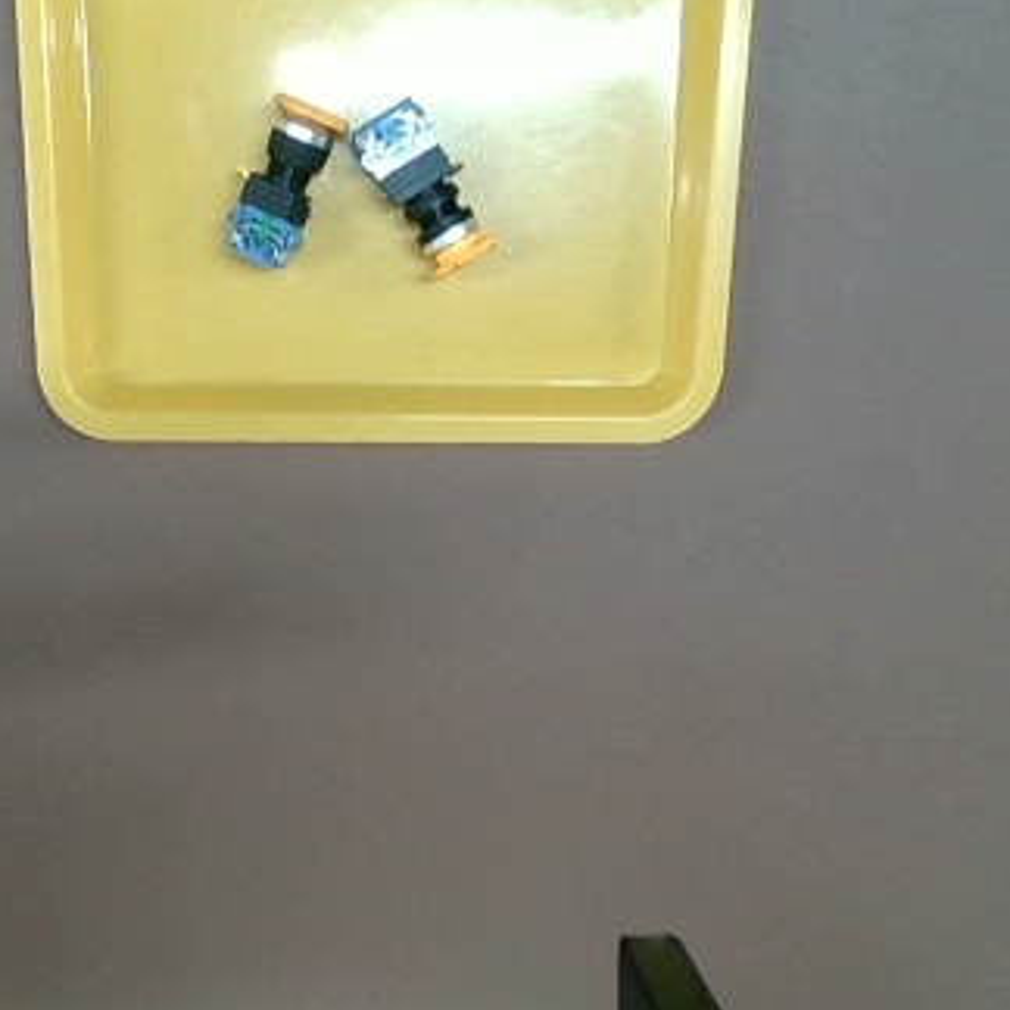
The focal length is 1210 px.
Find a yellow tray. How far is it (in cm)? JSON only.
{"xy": [556, 1], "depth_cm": 56.5}
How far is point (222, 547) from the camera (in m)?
0.637
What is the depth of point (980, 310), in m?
0.598
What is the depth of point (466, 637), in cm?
64.8
